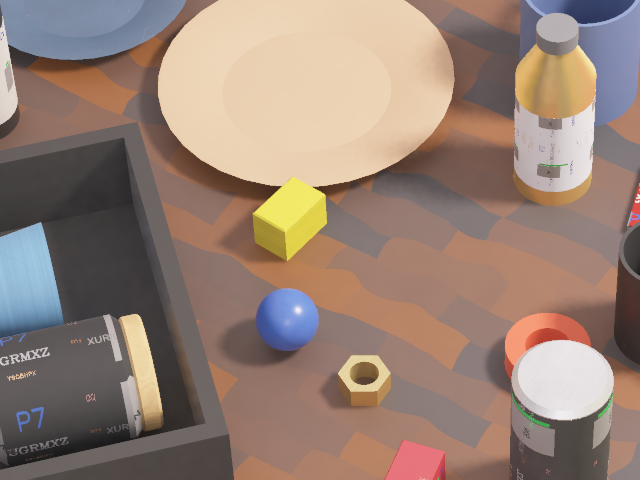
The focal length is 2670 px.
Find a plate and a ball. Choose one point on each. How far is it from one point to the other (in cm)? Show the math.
Plate: at (305, 87), depth ≈ 207.5 cm
Ball: at (287, 319), depth ≈ 187.3 cm
Difference in the image plane ≈ 17.5 cm
Depth difference = 207.5 - 187.3 = 20.2 cm
Straight-line distance = √(difference in the image plane² + depth difference²) = √(17.5² + 20.2²) = 26.7 cm
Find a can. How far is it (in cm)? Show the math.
Location: (560, 413)
Opposite edges: (511, 409), (611, 411)
Span in pixels = √((611 - 511)² + (411 - 409)²) = 100 px
True span ≈ 6.4 cm
Depth = focal length × true span / span in pixels = 2670 × 6.4 / 100 = 170.9 cm
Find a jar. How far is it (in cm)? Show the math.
Location: (76, 388)
Opposite edges: (57, 326), (85, 449)
Span in pixels = √((85 - 57)² + (449 - 326)²) = 126 px
True span ≈ 8.6 cm
Depth = focal length × true span / span in pixels = 2670 × 8.6 / 126 = 182.2 cm
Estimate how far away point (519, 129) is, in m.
1.950
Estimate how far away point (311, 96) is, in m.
2.068
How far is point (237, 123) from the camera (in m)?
2.052
